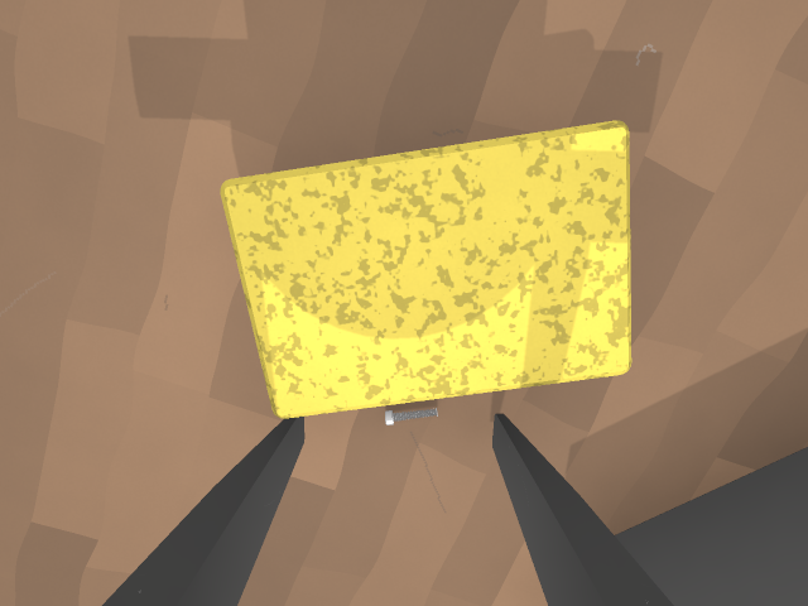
[request] By how much, and which way, is the sponge near column 438, row 269 off to the side of the gripper in cm?
[reply] 1.0 cm to the right
[request] How far must the fingertips go to be at the spot at pixel column 736, row 43 in cm?
[reply] 14.8 cm
[request] wrist cam: the bolt above or below the jaws' center line, how far
In cm, please.
[reply] 0.3 cm up
[request] Is the gripper pointing at the spot at pixel column 195, row 264 tightly enough, meaning within 3 cm?
[reply] No
[request] Robot, is the spot at pixel column 184, row 35 under 20 cm from your finger tips?
[reply] Yes
[request] Quick one: lateral offset from the jaws to the bolt in cm?
[reply] 0.3 cm to the right
[request] Measured only along the gripper's pointing direction, how far away from the fingertips is the spot at pixel column 195, row 264 in cm?
[reply] 0.5 cm
